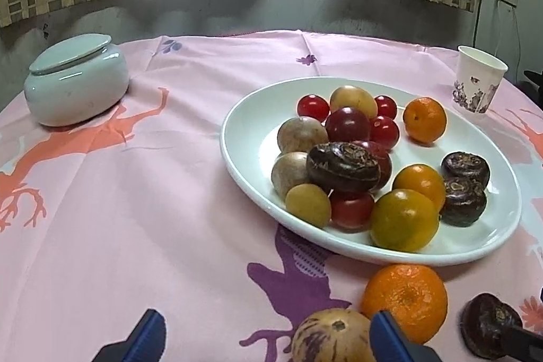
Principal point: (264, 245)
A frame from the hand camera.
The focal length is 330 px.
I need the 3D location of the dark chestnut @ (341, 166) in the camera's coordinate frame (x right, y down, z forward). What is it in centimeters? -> 4.3, -3.4, 18.1
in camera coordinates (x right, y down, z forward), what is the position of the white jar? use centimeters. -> -20.3, -16.2, 28.7
